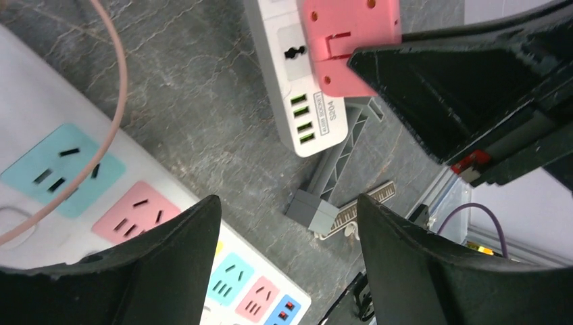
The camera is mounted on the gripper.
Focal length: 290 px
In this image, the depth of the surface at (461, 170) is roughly 15.0 centimetres.
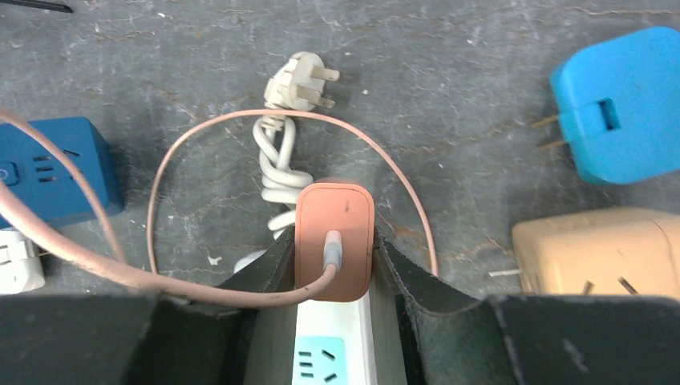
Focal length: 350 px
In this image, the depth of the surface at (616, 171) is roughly 15.6 centimetres.
